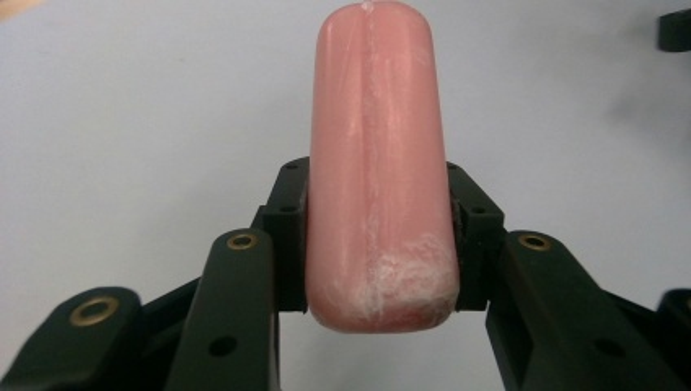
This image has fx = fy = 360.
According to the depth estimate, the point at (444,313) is 7 centimeters from the camera.
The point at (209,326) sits 5 centimeters from the camera.
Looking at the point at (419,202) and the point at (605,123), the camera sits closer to the point at (419,202).
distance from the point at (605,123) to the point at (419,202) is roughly 24 centimeters
